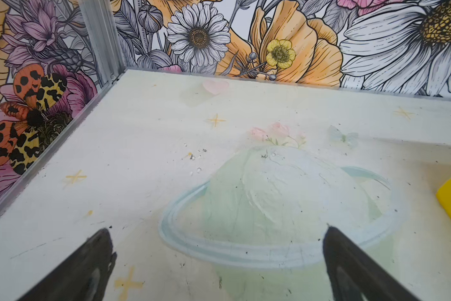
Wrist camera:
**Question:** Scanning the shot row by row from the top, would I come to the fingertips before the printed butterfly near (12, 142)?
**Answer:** No.

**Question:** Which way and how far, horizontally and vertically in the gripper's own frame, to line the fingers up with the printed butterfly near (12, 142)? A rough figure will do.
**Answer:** Left by 28 cm / down by 7 cm.

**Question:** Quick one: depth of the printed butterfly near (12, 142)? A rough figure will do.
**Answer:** About 30 cm.

